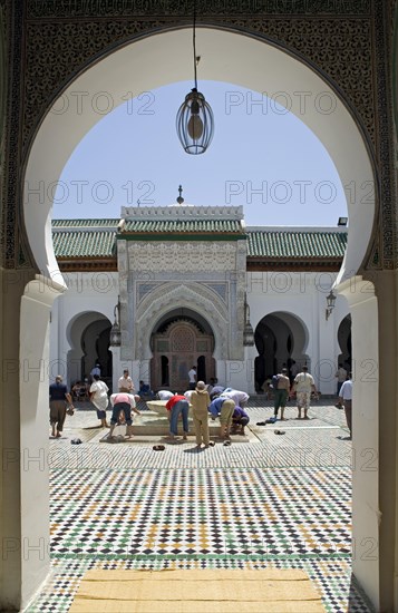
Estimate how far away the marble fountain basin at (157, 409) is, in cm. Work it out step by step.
Edges: (146, 402), (168, 416)
Real size ≈ 37.7 cm
Size in the image = √((168 − 146)² + (416 − 402)²) = 26 px
Focal length ≈ 590 px
Distance from the camera = focal length × real size / size in the image = 590 × 37.7 / 26 = 855.5 cm
